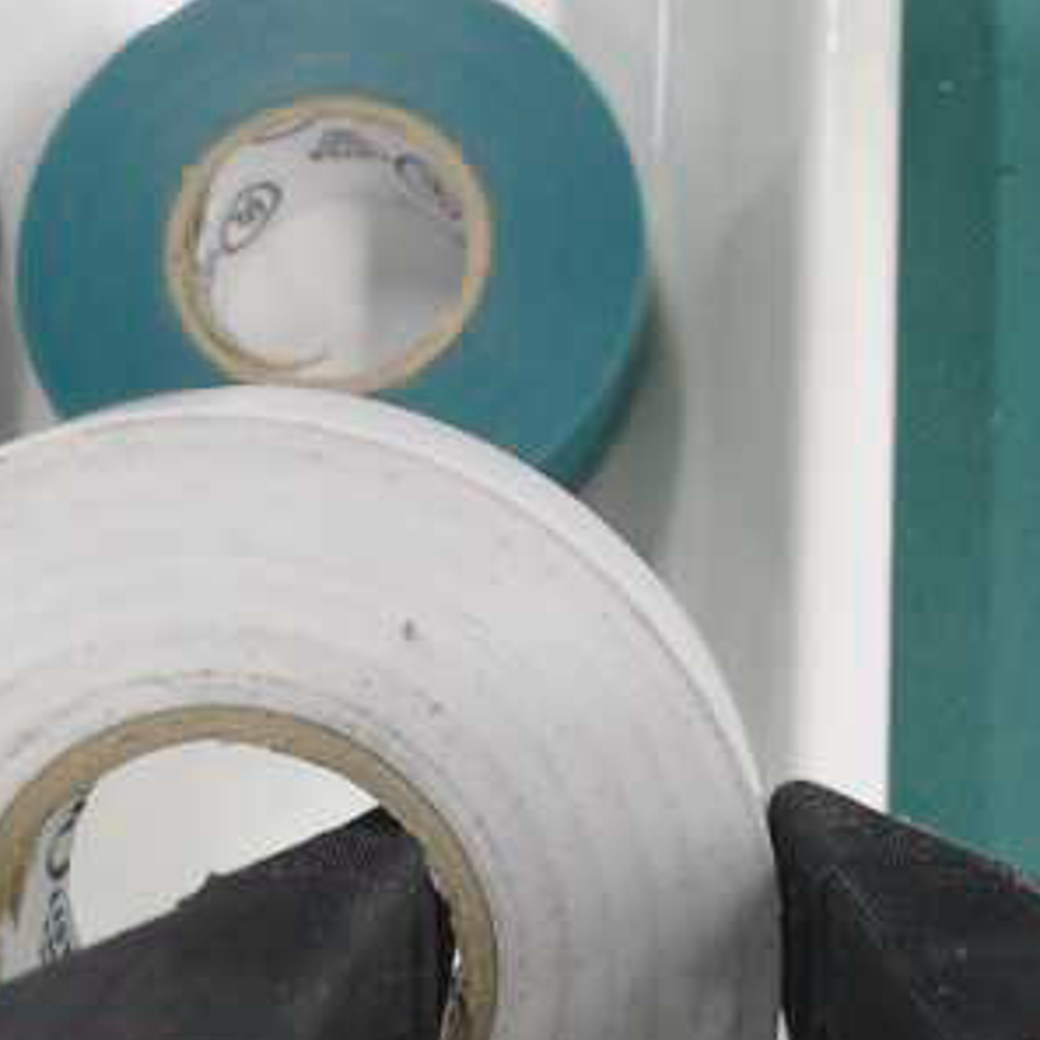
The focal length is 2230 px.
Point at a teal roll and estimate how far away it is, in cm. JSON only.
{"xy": [453, 99], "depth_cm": 25.5}
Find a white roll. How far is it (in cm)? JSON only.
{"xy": [313, 572], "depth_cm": 13.5}
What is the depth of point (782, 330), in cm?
22.9
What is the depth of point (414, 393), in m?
0.247
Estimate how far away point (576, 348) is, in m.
0.246
